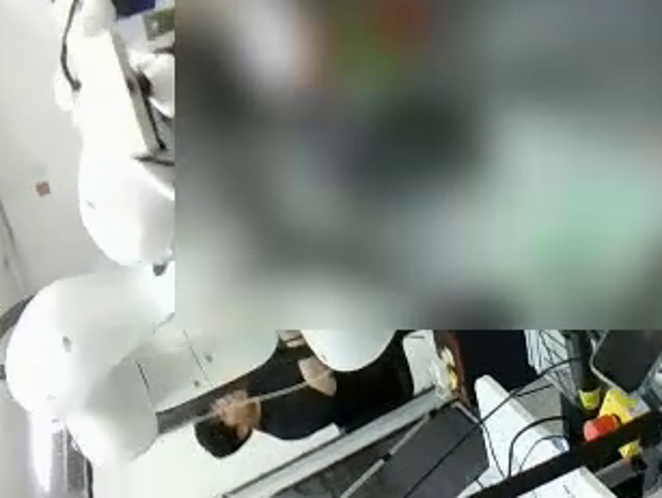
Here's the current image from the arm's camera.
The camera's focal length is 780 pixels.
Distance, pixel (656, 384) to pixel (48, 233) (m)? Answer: 5.31
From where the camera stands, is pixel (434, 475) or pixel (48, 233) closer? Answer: pixel (434, 475)
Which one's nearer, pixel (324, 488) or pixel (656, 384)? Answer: pixel (656, 384)
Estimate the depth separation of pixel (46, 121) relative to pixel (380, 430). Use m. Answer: 1.77
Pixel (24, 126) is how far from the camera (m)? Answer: 5.36
